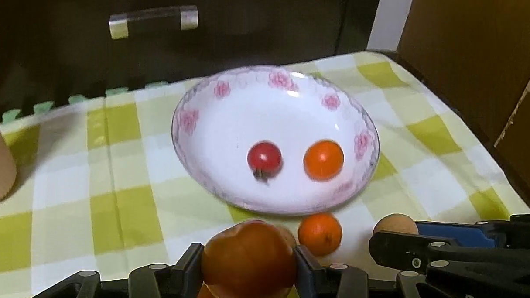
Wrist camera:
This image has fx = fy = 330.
<question>Can the hand, opened 8 centimetres, get around the small orange? Format: JSON</question>
<answer>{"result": true}</answer>
<question>Depth to the white flowered plate, please. Give it in centimeters. Roughly is fine. Format: JSON</question>
<answer>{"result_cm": 30}</answer>
<question>I want the one farther from the camera, the cherry tomato at (264, 157) or the large red-orange tomato at (248, 266). Format: JSON</question>
<answer>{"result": "cherry tomato"}</answer>
<question>Which is more close to camera, the tan fruit or the metal handle? Format: JSON</question>
<answer>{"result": "tan fruit"}</answer>
